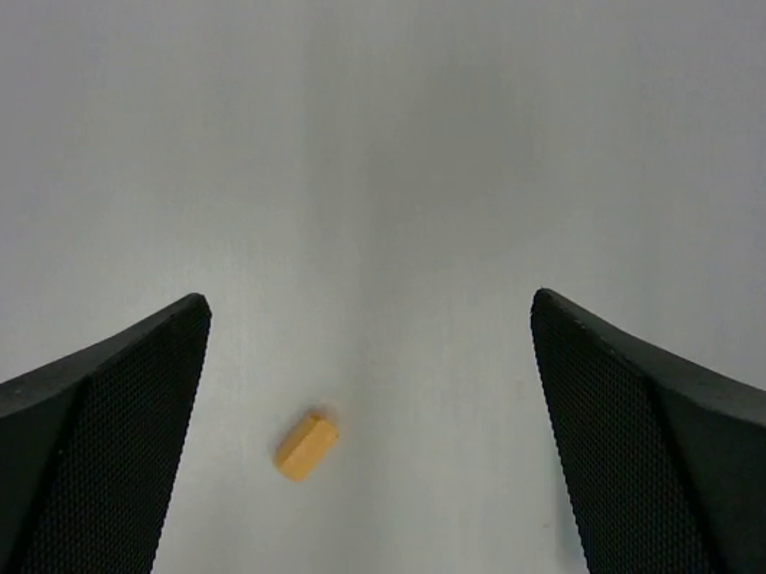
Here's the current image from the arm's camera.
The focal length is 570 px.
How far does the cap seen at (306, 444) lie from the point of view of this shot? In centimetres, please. 35.1 centimetres
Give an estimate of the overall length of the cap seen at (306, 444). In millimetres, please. 42 millimetres
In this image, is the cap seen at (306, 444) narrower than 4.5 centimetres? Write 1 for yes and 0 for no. 1
